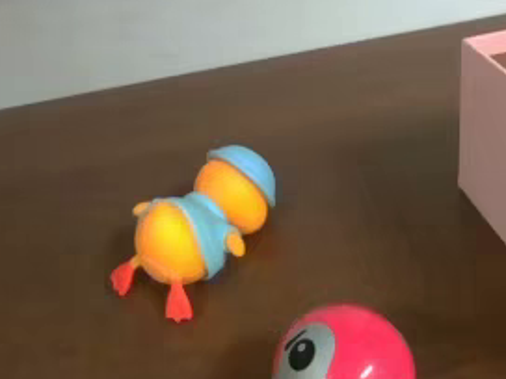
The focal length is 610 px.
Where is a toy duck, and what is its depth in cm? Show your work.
Location: (235, 179)
Edge pixels: (208, 154), (269, 211)
Apparent span = √((269 − 208)² + (211 − 154)²) = 83 px
Real span ≈ 5.3 cm
Depth = focal length × real span / apparent span = 610 × 5.3 / 83 = 39.0 cm
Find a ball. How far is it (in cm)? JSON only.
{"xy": [343, 372], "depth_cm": 22.5}
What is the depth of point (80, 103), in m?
0.61
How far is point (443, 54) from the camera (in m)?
0.56
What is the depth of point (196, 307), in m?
0.34
